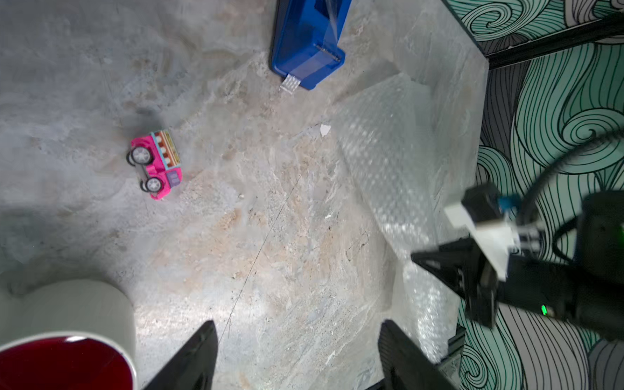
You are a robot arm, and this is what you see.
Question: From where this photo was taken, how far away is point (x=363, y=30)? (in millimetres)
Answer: That's 349 mm.

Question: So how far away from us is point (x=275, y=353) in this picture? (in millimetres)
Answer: 297 mm from the camera.

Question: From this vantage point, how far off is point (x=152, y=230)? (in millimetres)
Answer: 200 mm.

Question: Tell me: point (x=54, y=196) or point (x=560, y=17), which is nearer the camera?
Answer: Point (x=54, y=196) is in front.

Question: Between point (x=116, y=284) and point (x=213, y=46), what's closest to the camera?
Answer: Should be point (x=116, y=284).

